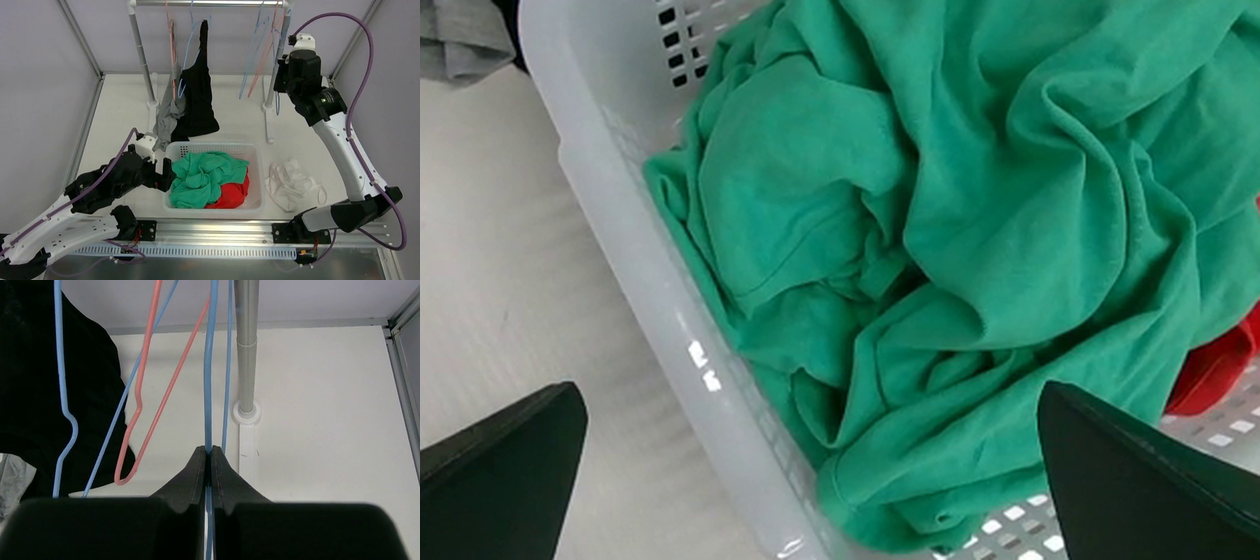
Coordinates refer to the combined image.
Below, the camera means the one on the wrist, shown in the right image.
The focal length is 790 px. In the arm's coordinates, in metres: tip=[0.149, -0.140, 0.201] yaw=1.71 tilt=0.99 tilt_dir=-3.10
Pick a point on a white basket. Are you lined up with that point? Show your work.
White basket: pixel (620, 234)
Spot straight below the gripper: (760, 389)
Gap right in the image ≈ -0.045 m
Gap up in the image ≈ 0.048 m
Image right, in the arm's axes = (cos(yaw), sin(yaw)) = (cos(1.71), sin(1.71)) = (-0.139, 0.990)
Image up, in the arm's axes = (-sin(yaw), cos(yaw)) = (-0.990, -0.139)
Move = gap right * image right + gap up * image up = -0.045 * (-0.139, 0.990) + 0.048 * (-0.990, -0.139) = (-0.041, -0.051) m
New position = tip + move = (0.149, -0.140) + (-0.041, -0.051) = (0.108, -0.191) m
Distance to move = sqrt((-0.041)^2 + (-0.051)^2) = 0.065 m
Lined up (within 0.02 m)? 0.065 >= 0.02, so no
